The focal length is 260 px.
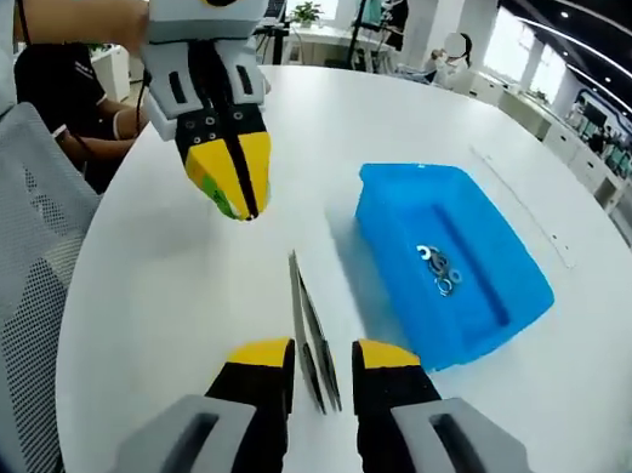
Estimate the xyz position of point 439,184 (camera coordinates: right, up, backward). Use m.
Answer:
(0.126, 0.052, -0.237)

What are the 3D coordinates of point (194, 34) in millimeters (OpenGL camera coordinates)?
(-79, 126, -111)

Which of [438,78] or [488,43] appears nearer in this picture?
[438,78]

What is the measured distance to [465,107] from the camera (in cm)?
62.9

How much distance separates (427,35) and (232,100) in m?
4.859

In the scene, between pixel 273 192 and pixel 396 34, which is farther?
pixel 396 34

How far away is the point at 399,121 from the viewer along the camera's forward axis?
0.418 meters

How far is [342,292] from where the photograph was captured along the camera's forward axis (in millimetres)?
184

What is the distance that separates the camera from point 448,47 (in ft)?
4.957

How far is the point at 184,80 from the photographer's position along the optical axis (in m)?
0.115

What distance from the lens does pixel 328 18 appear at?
9.241 feet

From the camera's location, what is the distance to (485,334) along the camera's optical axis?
165 millimetres

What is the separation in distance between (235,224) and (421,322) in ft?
0.536

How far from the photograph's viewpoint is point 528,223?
0.905 ft

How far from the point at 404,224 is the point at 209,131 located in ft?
0.617

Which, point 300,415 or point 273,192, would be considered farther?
point 273,192

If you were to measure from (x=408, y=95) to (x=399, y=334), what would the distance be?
0.621 m

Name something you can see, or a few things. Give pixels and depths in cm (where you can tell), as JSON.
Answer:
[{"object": "tweezers", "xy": [312, 328], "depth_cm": 16.3}, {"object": "mesh chair", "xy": [9, 279]}]
